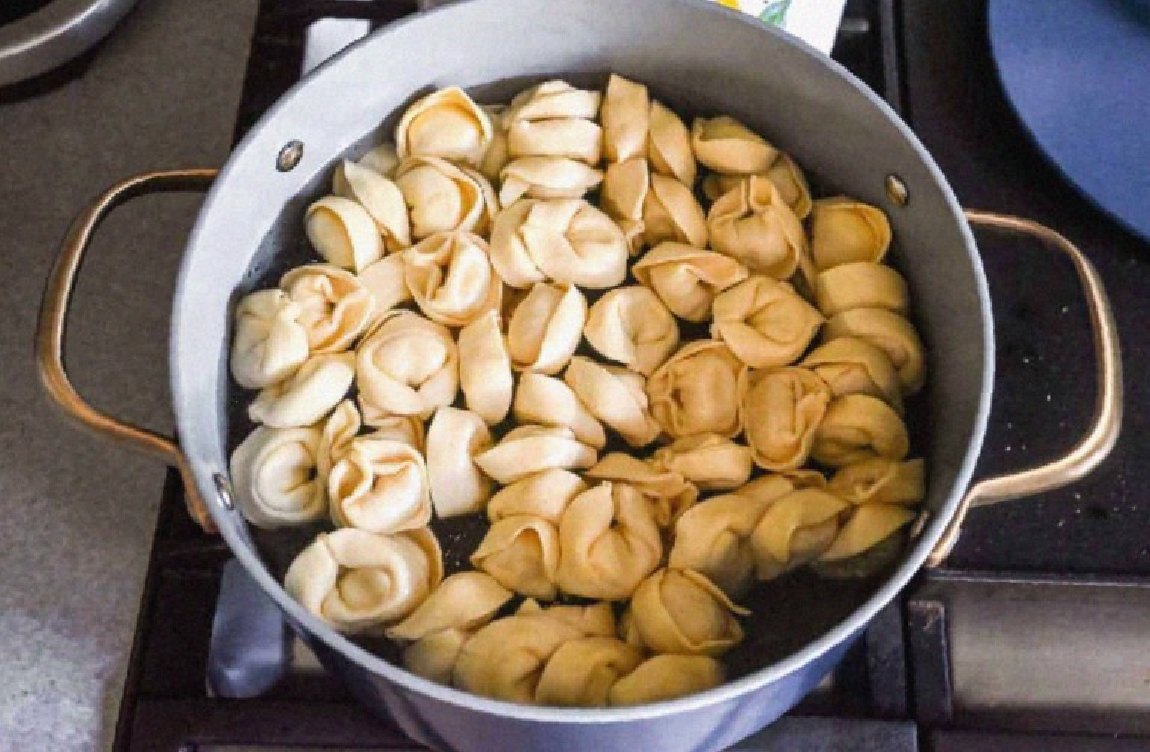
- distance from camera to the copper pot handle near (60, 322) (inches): 19
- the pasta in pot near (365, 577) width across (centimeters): 3
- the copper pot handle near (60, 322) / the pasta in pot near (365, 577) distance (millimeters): 109
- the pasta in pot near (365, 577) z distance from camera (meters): 0.52
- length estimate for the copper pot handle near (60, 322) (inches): 4
